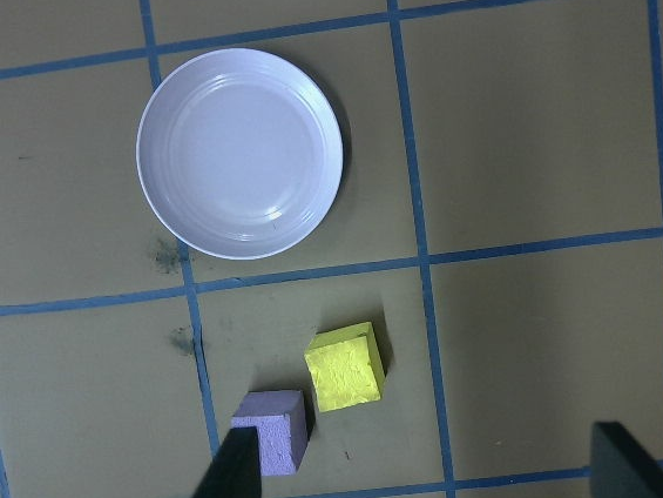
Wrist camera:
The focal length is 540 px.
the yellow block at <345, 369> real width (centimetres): 6.9
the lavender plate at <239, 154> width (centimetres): 20.2
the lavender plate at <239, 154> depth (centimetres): 53.8
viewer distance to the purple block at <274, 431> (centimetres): 50.2
